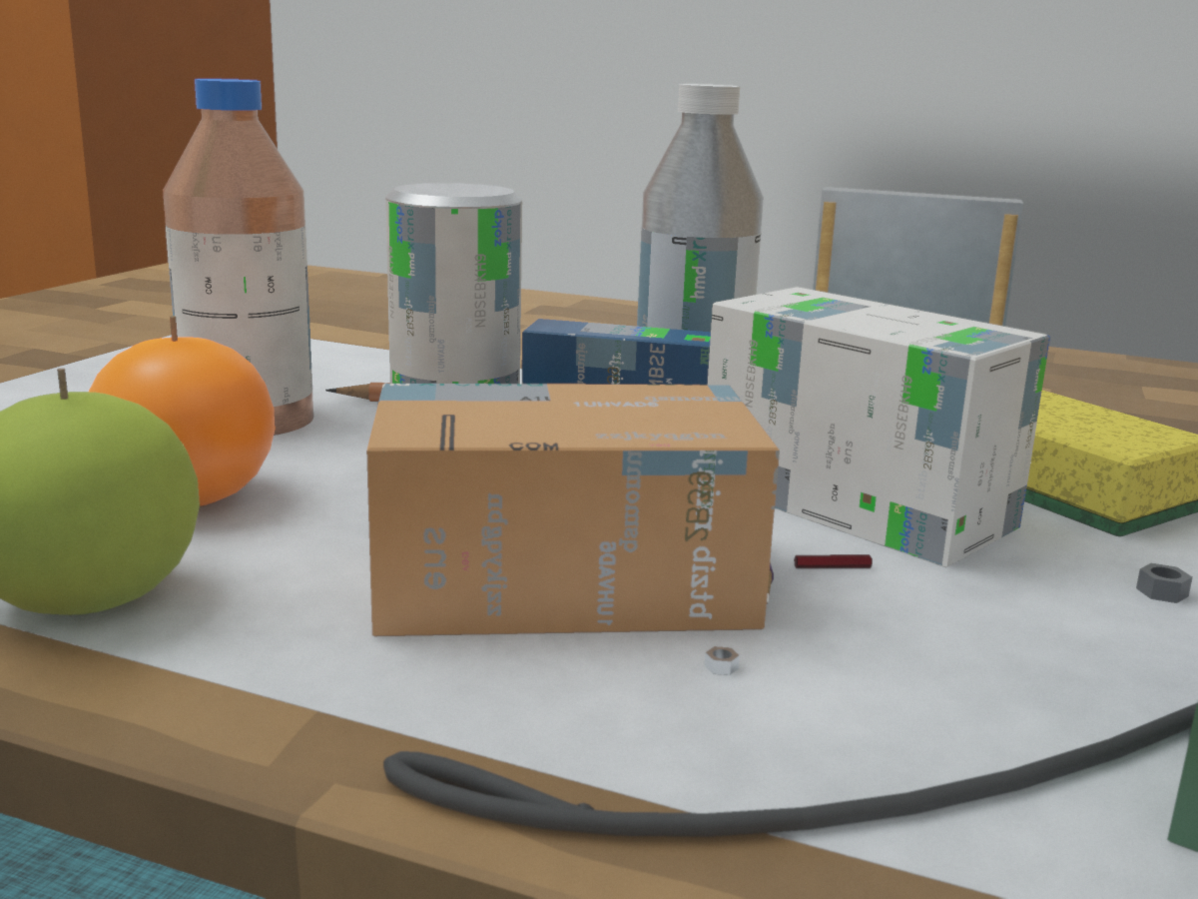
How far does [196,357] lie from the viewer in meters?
0.478

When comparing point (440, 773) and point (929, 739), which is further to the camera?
point (929, 739)

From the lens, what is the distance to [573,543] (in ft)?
1.296

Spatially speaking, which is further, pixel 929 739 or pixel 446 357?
pixel 446 357

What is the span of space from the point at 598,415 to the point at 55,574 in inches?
7.25

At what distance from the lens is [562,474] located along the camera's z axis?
0.387 m

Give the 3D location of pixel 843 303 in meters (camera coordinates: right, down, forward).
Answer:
(0.109, -0.065, 0.533)

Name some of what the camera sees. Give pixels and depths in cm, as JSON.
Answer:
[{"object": "can", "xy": [454, 284], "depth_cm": 56.1}]

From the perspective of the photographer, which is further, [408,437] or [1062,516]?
[1062,516]

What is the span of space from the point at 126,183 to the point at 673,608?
130.3 cm

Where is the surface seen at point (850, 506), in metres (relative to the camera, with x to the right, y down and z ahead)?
(0.104, 0.024, 0.495)

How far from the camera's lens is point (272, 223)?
22.34 inches

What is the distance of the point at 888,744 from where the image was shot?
34.7cm

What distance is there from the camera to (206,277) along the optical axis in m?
0.566

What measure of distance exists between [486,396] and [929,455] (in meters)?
0.174

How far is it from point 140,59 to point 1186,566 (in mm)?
1391

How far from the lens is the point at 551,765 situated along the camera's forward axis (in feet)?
1.086

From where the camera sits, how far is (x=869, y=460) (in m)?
0.484
